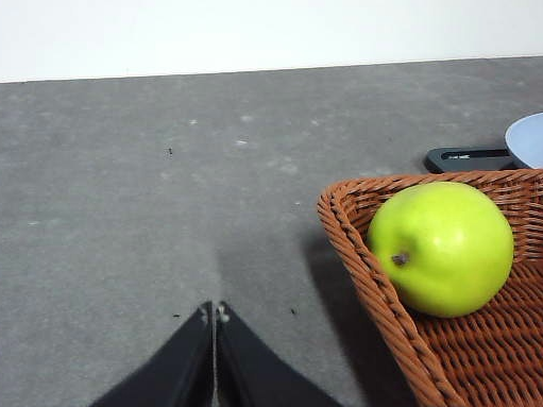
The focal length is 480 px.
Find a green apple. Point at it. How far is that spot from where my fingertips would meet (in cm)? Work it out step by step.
Where the fingertips would meet: at (213, 318), depth ~ 13.3 cm
Green apple: at (442, 249), depth ~ 23.6 cm
Forward = object depth - fingertip depth = 23.6 - 13.3 = 10.3 cm
Right of the fingertips ~ 11.1 cm
Down from the fingertips ~ -1.3 cm
Total distance = sqrt(forward**2 + right**2 + down**2) = sqrt(10.3**2 + 11.1**2 + (-1.3)**2) = 15.2 cm
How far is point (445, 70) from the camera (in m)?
0.730
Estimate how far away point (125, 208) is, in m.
0.412
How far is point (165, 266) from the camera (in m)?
0.346
